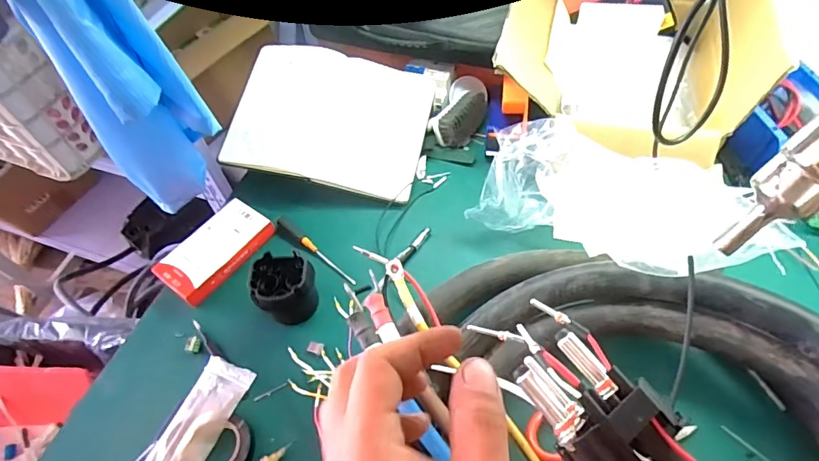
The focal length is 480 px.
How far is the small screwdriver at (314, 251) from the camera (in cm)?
64.6
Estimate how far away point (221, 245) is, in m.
0.621
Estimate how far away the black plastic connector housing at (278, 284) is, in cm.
57.0
